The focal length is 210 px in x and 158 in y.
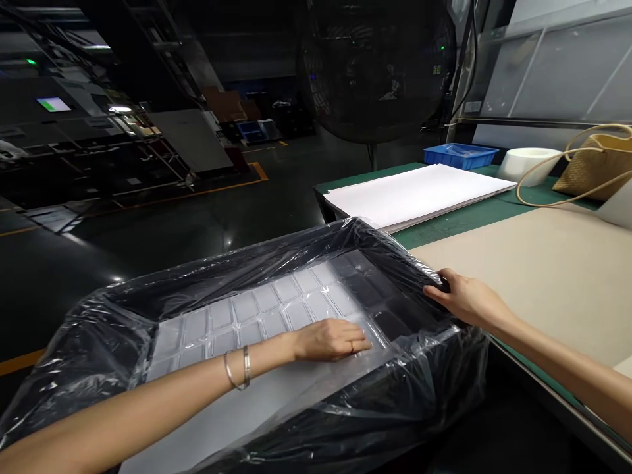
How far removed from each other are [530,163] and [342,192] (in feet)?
1.906

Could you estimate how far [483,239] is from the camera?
1.265 ft

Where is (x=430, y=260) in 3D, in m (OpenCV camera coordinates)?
(0.226, 0.061, 0.382)

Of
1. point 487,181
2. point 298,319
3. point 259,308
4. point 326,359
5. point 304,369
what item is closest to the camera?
point 326,359

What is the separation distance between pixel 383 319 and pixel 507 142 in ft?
3.216

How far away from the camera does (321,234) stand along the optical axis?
1.618 ft

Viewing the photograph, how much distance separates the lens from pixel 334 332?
11.74 inches

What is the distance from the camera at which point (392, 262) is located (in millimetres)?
386

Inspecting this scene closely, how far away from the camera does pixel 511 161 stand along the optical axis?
0.551 meters

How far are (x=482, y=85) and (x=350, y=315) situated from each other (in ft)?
3.615

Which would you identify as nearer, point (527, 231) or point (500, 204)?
point (527, 231)

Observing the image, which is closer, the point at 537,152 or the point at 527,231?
the point at 527,231

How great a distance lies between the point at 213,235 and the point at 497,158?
2259 millimetres

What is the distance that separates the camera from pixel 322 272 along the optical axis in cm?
53.2

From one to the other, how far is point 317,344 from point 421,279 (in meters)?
0.200

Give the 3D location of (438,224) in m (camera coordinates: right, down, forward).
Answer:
(0.307, -0.041, 0.481)

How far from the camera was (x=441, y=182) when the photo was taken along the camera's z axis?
0.588 meters

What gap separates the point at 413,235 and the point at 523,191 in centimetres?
45.7

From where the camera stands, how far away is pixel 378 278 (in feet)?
1.559

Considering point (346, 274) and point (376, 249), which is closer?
point (376, 249)

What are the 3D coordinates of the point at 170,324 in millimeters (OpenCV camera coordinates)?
(-306, 250, 518)

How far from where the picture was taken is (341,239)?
48.8cm

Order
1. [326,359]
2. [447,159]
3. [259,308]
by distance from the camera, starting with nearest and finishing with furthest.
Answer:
[326,359] < [259,308] < [447,159]
